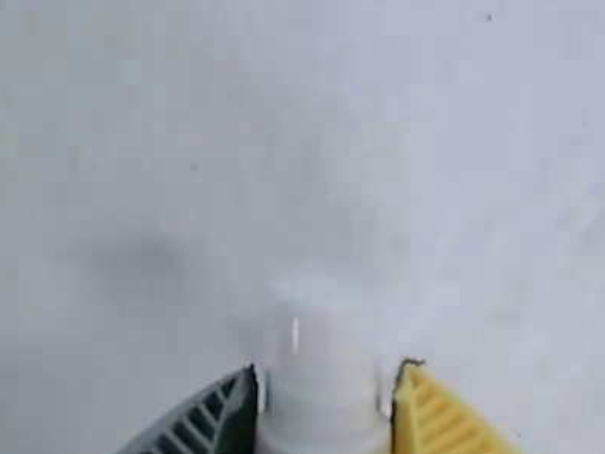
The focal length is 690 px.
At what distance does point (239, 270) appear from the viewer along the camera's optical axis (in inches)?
5.88

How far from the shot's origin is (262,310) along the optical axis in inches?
5.88

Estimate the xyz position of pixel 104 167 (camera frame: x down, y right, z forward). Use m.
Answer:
(-0.012, -0.042, 0.150)

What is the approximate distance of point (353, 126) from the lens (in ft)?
0.49

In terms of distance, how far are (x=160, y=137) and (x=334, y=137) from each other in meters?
0.04

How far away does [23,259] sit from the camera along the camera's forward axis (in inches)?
5.90

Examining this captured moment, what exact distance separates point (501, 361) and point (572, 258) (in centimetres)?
2.7

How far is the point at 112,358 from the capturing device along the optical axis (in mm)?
149

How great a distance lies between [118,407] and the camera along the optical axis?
0.490 ft

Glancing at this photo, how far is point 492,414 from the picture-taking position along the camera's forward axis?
0.15 metres

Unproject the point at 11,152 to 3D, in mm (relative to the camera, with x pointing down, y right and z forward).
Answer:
(-16, -62, 151)

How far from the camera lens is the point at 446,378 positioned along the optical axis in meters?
0.15

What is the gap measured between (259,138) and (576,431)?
0.09 meters

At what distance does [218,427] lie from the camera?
109 mm

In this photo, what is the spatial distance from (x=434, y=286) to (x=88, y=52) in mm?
89

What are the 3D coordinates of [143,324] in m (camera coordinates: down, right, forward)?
(0.021, -0.035, 0.150)

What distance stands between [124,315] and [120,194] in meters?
0.03

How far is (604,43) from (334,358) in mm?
91
